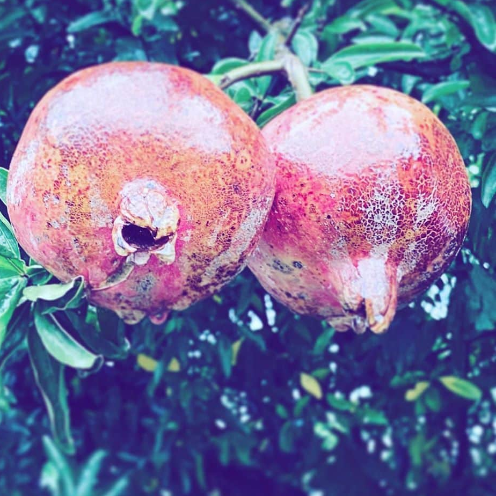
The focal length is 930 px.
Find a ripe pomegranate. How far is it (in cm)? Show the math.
Pixel: (141, 187)
Edges: (16, 150), (264, 222)
Size in pixels = √((264 − 16)² + (222 − 150)²) = 258 px
Real size ≈ 8.7 cm
Depth = focal length × real size / size in pixels = 930 × 8.7 / 258 = 31.4 cm
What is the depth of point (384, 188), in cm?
32.1
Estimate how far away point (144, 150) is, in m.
0.31
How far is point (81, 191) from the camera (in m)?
0.31
